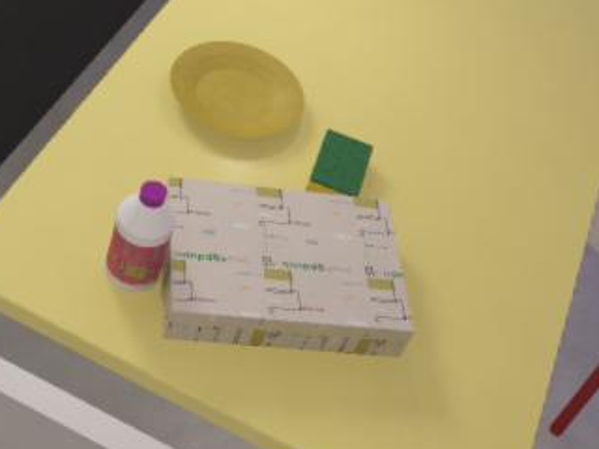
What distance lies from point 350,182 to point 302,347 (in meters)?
0.264

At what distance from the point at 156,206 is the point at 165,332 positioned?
0.149 meters

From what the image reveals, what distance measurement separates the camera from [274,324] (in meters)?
1.349

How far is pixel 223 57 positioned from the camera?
167.1 cm

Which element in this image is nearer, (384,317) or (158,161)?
(384,317)

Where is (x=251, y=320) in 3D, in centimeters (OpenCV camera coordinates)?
(-5.4, 10.8, 133.9)

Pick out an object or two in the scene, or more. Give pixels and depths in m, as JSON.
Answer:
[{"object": "box", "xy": [283, 270], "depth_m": 1.392}, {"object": "bottle", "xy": [139, 238], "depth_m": 1.305}, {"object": "plate", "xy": [236, 88], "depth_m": 1.646}, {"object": "sponge", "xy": [339, 165], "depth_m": 1.567}]

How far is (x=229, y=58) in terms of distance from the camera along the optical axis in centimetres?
167.3

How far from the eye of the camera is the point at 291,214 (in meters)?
1.452

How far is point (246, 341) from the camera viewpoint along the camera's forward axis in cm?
137.0

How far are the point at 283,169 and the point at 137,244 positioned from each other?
0.323 m

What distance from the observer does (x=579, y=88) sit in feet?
6.123

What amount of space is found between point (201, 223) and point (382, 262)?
227mm

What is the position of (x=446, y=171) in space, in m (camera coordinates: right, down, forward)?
(0.206, -0.076, 1.660)

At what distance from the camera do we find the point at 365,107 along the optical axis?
1.701m

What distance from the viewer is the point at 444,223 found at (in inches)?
62.68
